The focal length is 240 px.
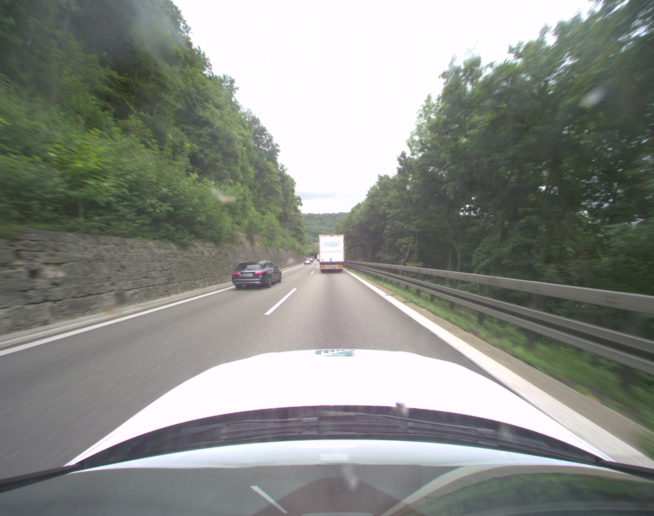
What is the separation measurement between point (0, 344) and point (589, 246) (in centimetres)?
1558

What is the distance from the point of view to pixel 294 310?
7.53 metres

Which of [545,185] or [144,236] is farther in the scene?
[545,185]

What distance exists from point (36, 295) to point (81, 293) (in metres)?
1.02

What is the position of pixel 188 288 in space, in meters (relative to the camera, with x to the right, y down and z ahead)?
(-6.84, 1.50, 11.69)

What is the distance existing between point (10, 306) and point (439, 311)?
9891 millimetres

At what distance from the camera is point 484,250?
1209 centimetres

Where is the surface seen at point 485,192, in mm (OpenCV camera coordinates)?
(9257, -3805, 14754)

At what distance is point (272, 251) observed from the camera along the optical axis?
32.2 meters

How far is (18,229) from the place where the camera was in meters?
5.68

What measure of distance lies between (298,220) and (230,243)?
2104 inches

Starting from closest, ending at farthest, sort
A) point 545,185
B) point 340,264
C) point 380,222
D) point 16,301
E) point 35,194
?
point 16,301 < point 35,194 < point 545,185 < point 340,264 < point 380,222

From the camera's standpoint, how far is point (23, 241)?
580 cm

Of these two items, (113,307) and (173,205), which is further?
(173,205)

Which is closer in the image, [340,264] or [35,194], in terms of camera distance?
[35,194]

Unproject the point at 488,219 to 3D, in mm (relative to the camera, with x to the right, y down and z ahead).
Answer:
(9212, -2138, 14364)

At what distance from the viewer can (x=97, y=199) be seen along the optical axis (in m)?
7.93

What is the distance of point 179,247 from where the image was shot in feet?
38.9

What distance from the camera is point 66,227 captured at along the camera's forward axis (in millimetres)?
7126

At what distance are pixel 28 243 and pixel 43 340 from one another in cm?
266

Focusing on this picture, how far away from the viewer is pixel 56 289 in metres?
6.19

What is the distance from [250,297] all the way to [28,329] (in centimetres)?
579

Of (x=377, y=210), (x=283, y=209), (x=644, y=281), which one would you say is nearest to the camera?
(x=644, y=281)
